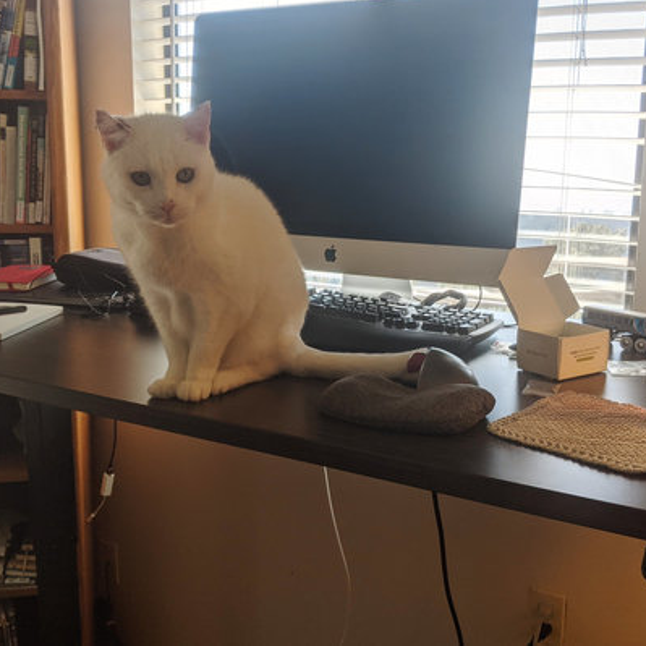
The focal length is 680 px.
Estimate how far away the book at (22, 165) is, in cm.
160.3
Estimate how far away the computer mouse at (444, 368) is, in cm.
74.2
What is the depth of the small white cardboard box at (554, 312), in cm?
89.2
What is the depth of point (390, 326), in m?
0.952
